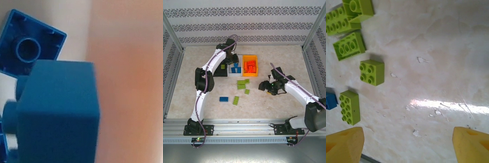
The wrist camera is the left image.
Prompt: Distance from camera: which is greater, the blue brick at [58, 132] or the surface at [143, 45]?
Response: surface at [143, 45]

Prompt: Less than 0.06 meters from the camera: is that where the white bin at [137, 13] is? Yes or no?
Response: No

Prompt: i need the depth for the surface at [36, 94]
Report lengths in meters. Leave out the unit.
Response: 0.069

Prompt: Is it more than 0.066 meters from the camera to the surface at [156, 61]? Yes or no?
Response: Yes

